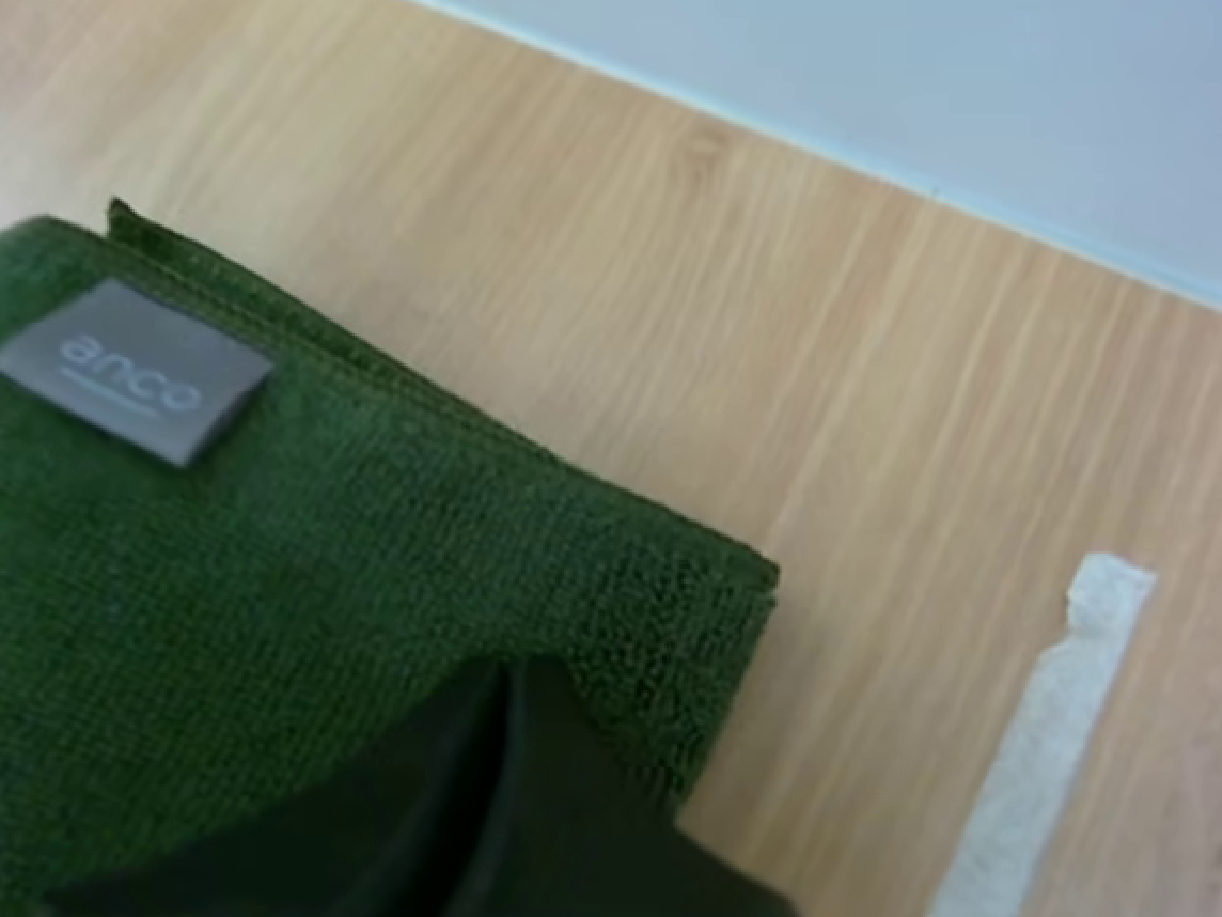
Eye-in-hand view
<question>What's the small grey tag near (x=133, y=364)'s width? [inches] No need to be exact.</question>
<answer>approximately 1 inch</answer>
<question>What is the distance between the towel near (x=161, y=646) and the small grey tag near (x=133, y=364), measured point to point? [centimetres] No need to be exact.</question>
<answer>approximately 5 centimetres</answer>
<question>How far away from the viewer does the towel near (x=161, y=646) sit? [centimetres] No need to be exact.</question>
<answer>approximately 13 centimetres</answer>
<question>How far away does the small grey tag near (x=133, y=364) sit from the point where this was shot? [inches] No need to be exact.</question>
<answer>approximately 5 inches</answer>
